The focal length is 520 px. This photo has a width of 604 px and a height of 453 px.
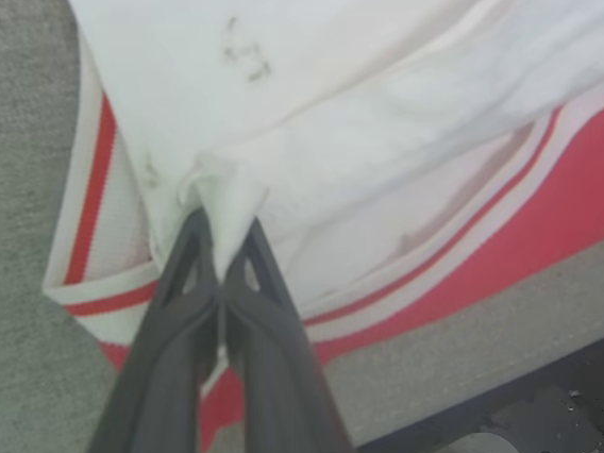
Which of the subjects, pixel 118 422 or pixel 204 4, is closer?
pixel 118 422

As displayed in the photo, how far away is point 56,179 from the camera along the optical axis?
0.11m

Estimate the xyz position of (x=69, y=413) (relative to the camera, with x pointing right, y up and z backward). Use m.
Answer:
(-0.054, -0.044, -0.119)

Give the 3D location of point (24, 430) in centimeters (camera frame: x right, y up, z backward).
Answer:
(-6.3, -4.7, -11.6)

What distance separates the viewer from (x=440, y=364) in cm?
17.1

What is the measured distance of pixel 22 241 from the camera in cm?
10.6

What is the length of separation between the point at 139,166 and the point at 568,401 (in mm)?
486

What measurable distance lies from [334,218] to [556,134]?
0.223ft

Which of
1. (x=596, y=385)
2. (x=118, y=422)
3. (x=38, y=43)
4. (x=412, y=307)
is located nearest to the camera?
(x=118, y=422)

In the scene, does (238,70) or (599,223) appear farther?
(599,223)

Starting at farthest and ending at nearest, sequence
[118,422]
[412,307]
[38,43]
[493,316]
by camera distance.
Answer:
1. [493,316]
2. [412,307]
3. [38,43]
4. [118,422]

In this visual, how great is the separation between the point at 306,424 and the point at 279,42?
0.08m

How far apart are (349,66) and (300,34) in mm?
14

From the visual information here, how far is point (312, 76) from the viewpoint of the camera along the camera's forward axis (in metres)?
0.12

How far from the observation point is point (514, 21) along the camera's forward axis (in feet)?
0.38

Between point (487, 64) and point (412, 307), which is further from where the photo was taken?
point (412, 307)

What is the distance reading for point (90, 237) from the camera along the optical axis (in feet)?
0.36

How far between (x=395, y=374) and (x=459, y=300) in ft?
0.10

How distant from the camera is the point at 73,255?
110 mm

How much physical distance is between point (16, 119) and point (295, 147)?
59mm

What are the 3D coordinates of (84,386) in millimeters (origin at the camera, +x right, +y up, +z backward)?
(-50, -37, -119)

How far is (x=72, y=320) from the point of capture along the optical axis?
0.375 ft

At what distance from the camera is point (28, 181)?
0.10 metres
